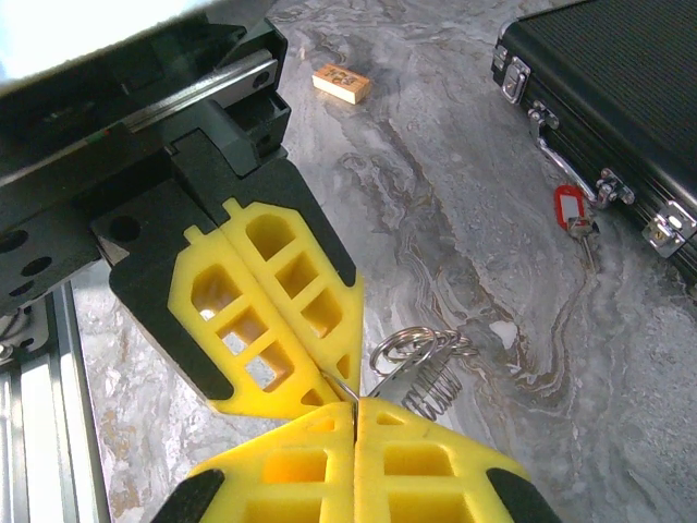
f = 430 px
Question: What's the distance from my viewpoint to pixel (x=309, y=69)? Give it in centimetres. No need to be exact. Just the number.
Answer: 50

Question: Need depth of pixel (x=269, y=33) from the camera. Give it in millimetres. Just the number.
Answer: 116

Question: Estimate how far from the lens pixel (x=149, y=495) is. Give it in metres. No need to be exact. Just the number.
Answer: 0.27

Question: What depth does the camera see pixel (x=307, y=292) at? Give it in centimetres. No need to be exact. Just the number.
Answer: 11

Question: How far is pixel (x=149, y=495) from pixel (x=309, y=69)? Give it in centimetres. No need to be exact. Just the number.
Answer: 45

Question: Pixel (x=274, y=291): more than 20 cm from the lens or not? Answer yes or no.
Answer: No

